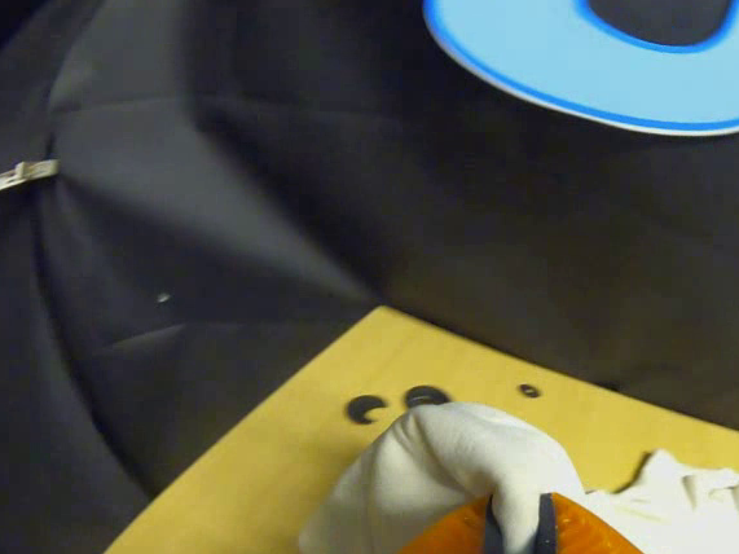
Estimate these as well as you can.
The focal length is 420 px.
farther one between pixel [417, 290] and pixel [491, 246]: pixel [417, 290]
farther one between pixel [704, 82] and pixel [397, 347]: pixel [397, 347]
farther one between pixel [716, 413] and pixel [383, 464]: pixel [716, 413]
pixel [709, 80] depth (from camera) (inches): 7.1
